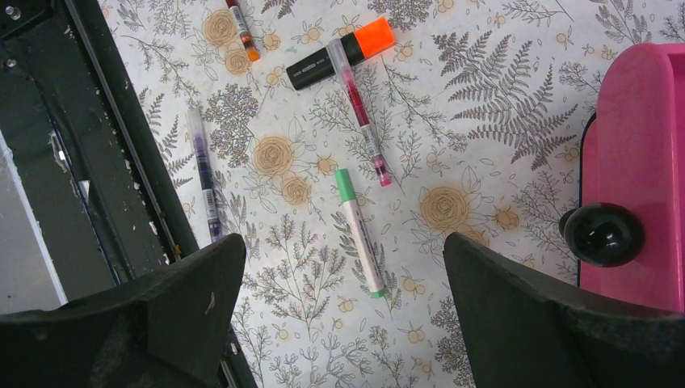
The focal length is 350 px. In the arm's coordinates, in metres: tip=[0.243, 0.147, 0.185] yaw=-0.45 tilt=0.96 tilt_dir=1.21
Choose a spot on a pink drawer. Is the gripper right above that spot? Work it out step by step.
Pink drawer: at (637, 145)
Spot straight below the gripper: (371, 231)
Error right in the picture ~ 0.131 m
Error up in the picture ~ 0.041 m
Picture right, in the arm's axes = (cos(yaw), sin(yaw)) = (cos(-0.45), sin(-0.45)) = (0.900, -0.435)
Picture up, in the arm's axes = (-sin(yaw), cos(yaw)) = (0.435, 0.900)
Move = error right * picture right + error up * picture up = 0.131 * (0.900, -0.435) + 0.041 * (0.435, 0.900) = (0.136, -0.020) m
Goal = tip + move = (0.243, 0.147) + (0.136, -0.020) = (0.379, 0.127) m
Length of the move = sqrt(0.136**2 + (-0.020)**2) = 0.137 m
Lined up (within 0.02 m)? 0.137 >= 0.02, so no
